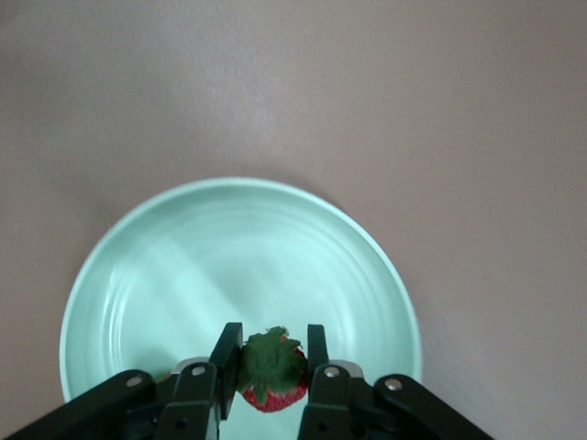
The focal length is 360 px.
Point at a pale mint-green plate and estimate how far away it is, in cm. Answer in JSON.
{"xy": [255, 252], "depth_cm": 21.1}
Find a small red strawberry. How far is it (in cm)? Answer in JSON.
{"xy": [273, 366], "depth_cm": 14.3}
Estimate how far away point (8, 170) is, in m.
0.218
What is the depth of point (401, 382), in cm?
10.9
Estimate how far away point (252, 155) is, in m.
0.216
